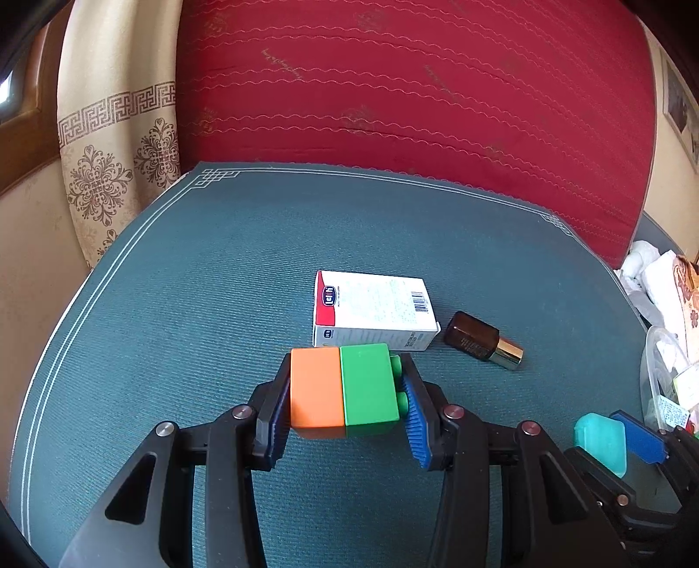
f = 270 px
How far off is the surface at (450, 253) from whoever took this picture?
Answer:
26.2 centimeters
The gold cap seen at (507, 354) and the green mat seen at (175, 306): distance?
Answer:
23.9 centimeters
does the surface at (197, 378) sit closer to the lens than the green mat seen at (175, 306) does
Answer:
yes
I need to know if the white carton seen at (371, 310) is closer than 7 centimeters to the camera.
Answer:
no
